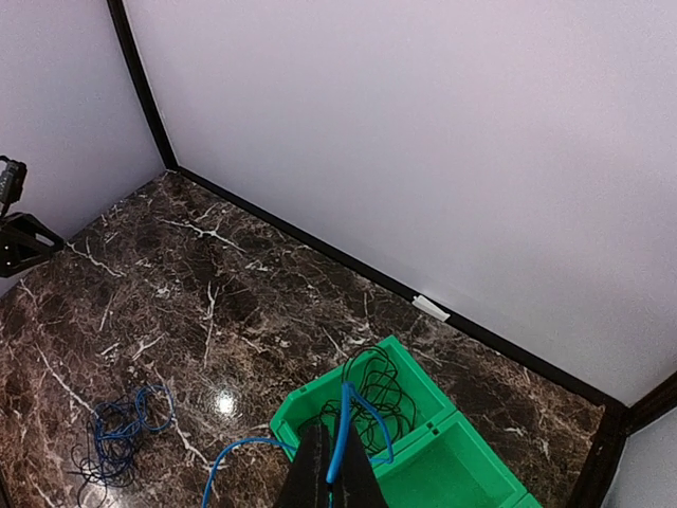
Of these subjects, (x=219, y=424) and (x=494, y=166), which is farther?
(x=219, y=424)

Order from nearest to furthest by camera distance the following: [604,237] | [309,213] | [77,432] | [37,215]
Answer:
[604,237], [77,432], [309,213], [37,215]

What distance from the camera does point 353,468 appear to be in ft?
0.229

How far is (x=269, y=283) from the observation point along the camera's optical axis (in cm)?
60.1

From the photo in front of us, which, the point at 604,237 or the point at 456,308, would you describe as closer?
the point at 604,237

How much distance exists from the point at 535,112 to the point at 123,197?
3.233 feet

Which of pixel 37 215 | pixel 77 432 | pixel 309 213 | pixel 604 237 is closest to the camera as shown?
pixel 604 237

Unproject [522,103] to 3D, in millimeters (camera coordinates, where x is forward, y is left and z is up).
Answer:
(287, -182, 142)

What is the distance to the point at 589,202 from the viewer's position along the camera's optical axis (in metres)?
0.293

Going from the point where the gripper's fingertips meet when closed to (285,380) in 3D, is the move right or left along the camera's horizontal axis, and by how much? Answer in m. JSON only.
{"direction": "left", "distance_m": 0.060}

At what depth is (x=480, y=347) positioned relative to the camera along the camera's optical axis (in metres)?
0.473

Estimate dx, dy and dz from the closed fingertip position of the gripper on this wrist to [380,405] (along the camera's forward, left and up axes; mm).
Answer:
(338, -66, -140)

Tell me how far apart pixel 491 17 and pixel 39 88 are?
2.948ft

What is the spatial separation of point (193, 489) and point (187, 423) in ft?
0.310

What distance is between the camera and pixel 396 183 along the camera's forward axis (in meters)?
0.469

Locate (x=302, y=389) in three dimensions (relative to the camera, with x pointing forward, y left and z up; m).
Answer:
(0.386, 0.029, -0.151)

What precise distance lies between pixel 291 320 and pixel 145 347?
0.248 m

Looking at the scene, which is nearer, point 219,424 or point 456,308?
point 219,424

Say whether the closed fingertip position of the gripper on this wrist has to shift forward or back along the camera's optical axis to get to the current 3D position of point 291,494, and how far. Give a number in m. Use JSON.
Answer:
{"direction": "back", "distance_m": 0.032}

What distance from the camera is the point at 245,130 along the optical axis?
628 mm

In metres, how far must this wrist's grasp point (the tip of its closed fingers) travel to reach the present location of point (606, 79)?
0.327

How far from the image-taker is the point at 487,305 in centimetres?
48.6

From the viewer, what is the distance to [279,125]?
557 millimetres

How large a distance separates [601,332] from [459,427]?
0.734 ft

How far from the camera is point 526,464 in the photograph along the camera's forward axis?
0.351m

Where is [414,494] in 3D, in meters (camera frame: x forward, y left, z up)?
(0.348, -0.099, -0.276)

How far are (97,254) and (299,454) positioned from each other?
816mm
